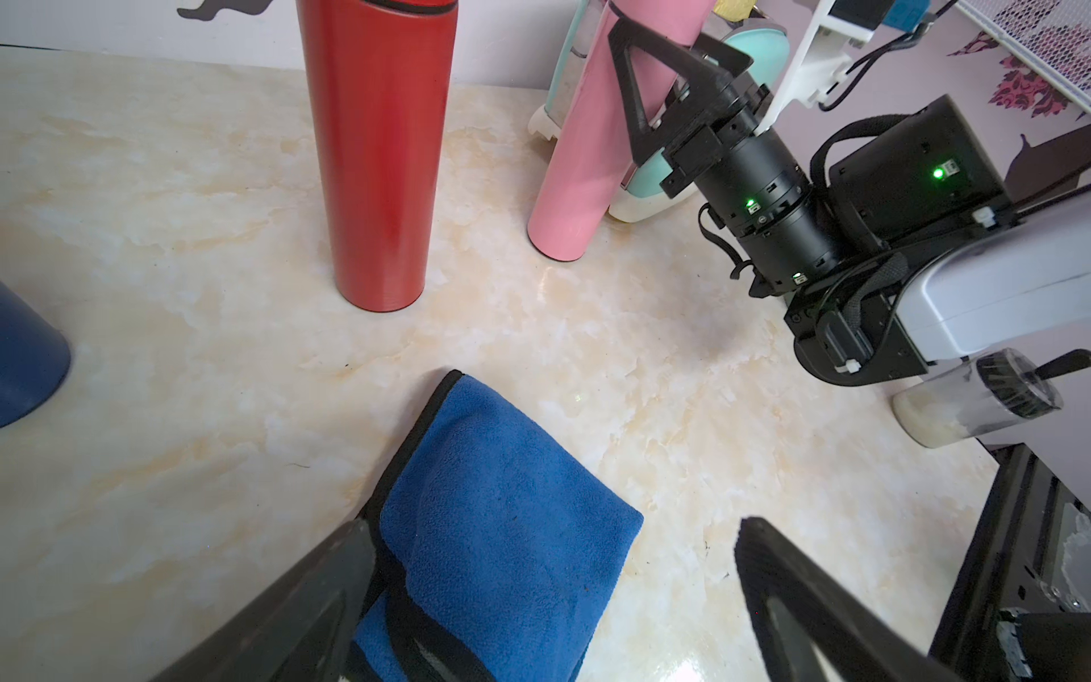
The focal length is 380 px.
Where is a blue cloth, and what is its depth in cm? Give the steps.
Position in the image: (506, 531)
Endpoints: (431, 618), (570, 456)
Size in pixels = √((570 − 431)² + (618 − 456)²) = 213 px
Real size ≈ 11.4 cm
Distance from the camera = focal length × real size / size in pixels = 380 × 11.4 / 213 = 20.3 cm
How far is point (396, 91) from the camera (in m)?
0.170
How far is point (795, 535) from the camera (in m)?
0.312
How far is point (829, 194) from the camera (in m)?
0.245
